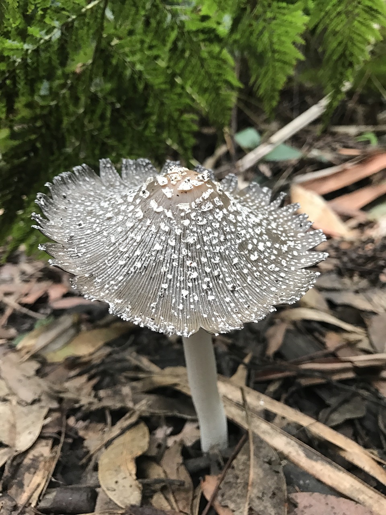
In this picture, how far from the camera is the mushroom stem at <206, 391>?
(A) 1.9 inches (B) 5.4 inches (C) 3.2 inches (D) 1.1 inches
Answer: B
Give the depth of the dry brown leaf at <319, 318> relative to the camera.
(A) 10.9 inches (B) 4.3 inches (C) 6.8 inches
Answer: C
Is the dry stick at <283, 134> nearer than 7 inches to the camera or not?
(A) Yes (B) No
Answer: B
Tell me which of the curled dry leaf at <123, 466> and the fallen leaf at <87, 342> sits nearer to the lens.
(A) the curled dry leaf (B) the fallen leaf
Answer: A
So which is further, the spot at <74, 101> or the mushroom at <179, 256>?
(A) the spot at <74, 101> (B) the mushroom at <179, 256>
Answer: A
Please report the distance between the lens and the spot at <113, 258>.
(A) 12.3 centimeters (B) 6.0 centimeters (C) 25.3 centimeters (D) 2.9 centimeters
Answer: A
